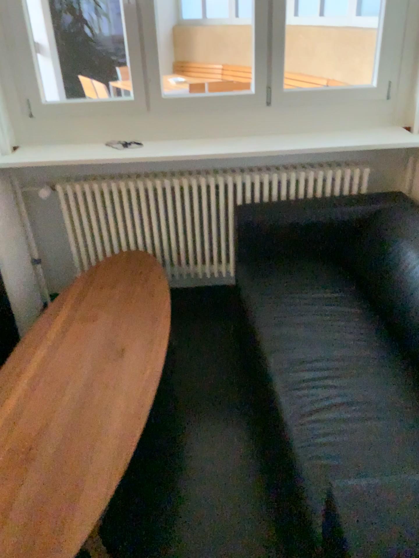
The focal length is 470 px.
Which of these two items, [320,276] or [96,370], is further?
[320,276]

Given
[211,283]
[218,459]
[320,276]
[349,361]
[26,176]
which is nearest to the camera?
[349,361]

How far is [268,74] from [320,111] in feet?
1.14

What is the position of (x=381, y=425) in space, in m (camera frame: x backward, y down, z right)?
(-1.36, 0.44, 0.50)

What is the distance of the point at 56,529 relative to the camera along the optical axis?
45.4 inches

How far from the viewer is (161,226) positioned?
2590 mm

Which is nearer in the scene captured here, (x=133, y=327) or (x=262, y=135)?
(x=133, y=327)

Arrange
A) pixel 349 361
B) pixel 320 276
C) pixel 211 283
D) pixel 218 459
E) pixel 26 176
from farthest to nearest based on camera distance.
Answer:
pixel 211 283
pixel 26 176
pixel 320 276
pixel 218 459
pixel 349 361

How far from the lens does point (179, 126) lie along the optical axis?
8.15ft

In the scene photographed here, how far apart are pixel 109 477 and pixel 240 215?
1330 millimetres

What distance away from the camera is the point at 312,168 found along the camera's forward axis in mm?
2412

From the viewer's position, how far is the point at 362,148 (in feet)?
7.21

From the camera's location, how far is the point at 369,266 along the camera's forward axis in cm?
209

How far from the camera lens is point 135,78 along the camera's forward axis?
7.82 ft

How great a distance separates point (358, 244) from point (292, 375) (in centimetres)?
93

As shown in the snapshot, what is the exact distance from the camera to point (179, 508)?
1618mm

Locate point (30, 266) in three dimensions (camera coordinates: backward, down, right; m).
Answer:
(-2.47, -0.04, -0.94)

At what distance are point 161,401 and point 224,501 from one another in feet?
1.84

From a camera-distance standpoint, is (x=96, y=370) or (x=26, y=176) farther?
(x=26, y=176)

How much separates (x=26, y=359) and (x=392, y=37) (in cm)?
234

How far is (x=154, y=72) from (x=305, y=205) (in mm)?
998

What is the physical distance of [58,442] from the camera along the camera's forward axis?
4.58ft

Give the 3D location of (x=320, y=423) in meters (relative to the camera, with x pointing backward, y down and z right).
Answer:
(-1.38, 0.44, 0.33)
